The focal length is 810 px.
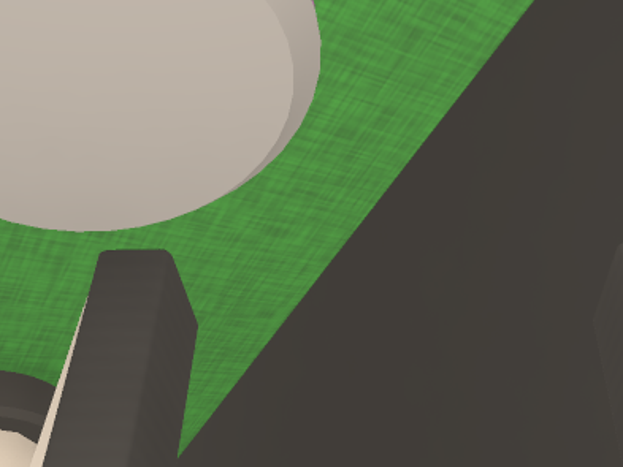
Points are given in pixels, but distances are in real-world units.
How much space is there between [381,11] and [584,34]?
1.149 feet

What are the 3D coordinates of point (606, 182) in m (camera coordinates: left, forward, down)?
(-0.191, 0.512, -0.033)

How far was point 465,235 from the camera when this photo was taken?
24.81 inches

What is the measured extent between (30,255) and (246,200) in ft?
0.27

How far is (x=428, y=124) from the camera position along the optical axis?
0.29 meters

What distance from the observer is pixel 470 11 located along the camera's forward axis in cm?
25.9

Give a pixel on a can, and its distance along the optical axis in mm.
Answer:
(80, 7), 82 mm

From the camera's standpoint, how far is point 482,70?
2.116 ft

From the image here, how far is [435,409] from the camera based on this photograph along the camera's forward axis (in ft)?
2.06

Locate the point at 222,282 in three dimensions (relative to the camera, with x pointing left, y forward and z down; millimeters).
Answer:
(37, 344, 20)

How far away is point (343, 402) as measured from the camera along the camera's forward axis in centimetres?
74.4

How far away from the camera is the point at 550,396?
20.71 inches

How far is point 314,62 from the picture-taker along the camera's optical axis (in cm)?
9.7

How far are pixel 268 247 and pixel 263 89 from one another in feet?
0.79
